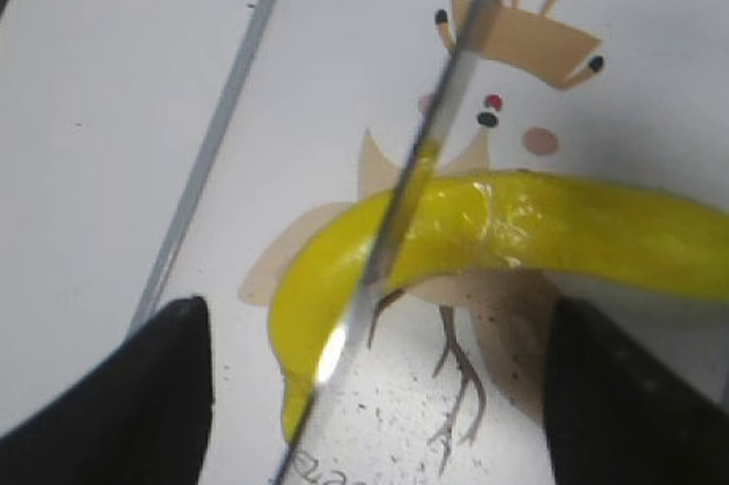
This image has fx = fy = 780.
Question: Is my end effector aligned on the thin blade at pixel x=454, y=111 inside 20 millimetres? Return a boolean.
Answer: false

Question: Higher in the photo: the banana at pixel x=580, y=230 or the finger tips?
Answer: the banana at pixel x=580, y=230

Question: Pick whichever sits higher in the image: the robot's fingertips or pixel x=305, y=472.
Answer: the robot's fingertips

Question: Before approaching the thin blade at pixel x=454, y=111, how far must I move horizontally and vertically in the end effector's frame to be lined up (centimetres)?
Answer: 3 centimetres to the right and 2 centimetres down

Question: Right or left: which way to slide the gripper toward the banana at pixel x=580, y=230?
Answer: right

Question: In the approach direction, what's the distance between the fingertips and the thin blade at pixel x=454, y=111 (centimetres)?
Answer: about 19 centimetres

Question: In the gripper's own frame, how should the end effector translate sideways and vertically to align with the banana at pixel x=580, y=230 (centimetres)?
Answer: 7 centimetres to the right and 4 centimetres down

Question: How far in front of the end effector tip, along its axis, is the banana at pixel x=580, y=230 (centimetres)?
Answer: about 13 centimetres

